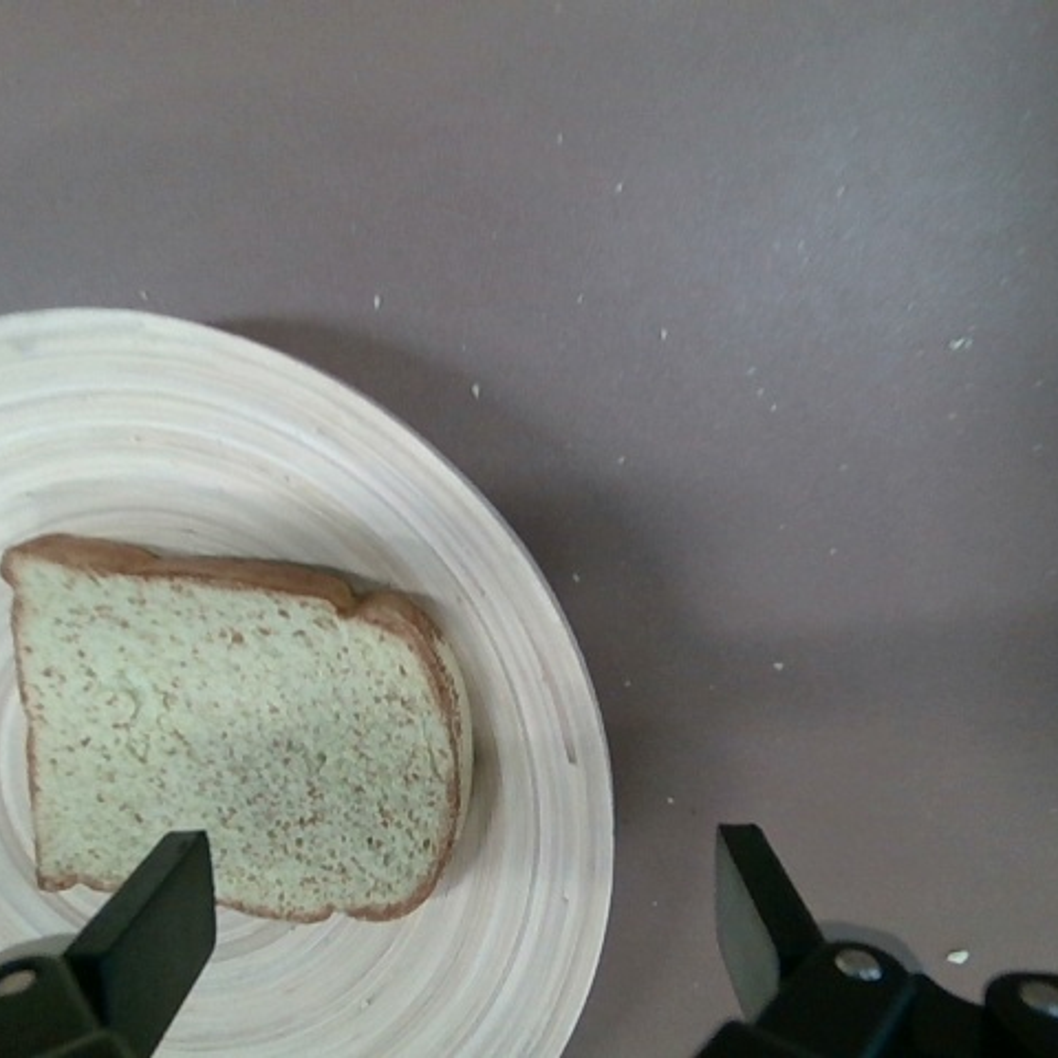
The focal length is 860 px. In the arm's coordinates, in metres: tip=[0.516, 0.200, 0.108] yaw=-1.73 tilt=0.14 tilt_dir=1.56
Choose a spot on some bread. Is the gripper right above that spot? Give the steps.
Bread: pixel (230, 737)
Going straight down, the gripper lands at: (519, 705)
Offset right in the image ≈ -0.088 m
Offset up in the image ≈ -0.013 m
Image right, in the arm's axes = (cos(yaw), sin(yaw)) = (cos(-1.73), sin(-1.73)) = (-0.159, -0.987)
Image up, in the arm's axes = (-sin(yaw), cos(yaw)) = (0.987, -0.159)
Move = offset right * image right + offset up * image up = -0.088 * (-0.159, -0.987) + (-0.013) * (0.987, -0.159) = (0.001, 0.089) m
New position = tip + move = (0.516, 0.200) + (0.001, 0.089) = (0.517, 0.289) m
Distance to move = sqrt(0.001^2 + 0.089^2) = 0.089 m
Lined up (within 0.02 m)? 0.089 >= 0.02, so no
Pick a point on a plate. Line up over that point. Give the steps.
Plate: pixel (516, 638)
Going straight down, the gripper lands at: (519, 705)
Offset right in the image ≈ 0.000 m
Offset up in the image ≈ 0.020 m
Image right, in the arm's axes = (cos(yaw), sin(yaw)) = (cos(-1.73), sin(-1.73)) = (-0.159, -0.987)
Image up, in the arm's axes = (-sin(yaw), cos(yaw)) = (0.987, -0.159)
Move = offset right * image right + offset up * image up = 0.000 * (-0.159, -0.987) + 0.020 * (0.987, -0.159) = (0.020, -0.003) m
New position = tip + move = (0.516, 0.200) + (0.020, -0.003) = (0.536, 0.197) m
Distance to move = sqrt(0.020^2 + (-0.003)^2) = 0.02022 m
Already lined up (within 0.02 m)? 0.02022 >= 0.02, so no
